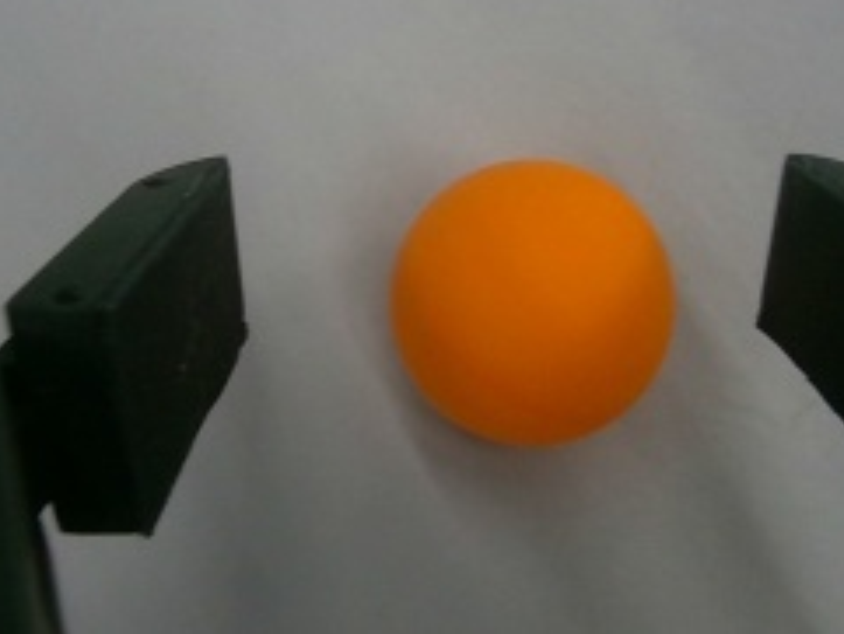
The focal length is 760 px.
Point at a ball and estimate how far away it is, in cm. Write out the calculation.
Location: (534, 302)
Edges: (532, 159), (532, 446)
Size in pixels = 446 - 159 = 287 px
True size ≈ 4.0 cm
Distance = focal length * true size / size in pixels = 760 * 4.0 / 287 = 10.6 cm
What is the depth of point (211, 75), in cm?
13.7
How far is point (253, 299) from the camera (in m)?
0.130
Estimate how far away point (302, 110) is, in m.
0.135
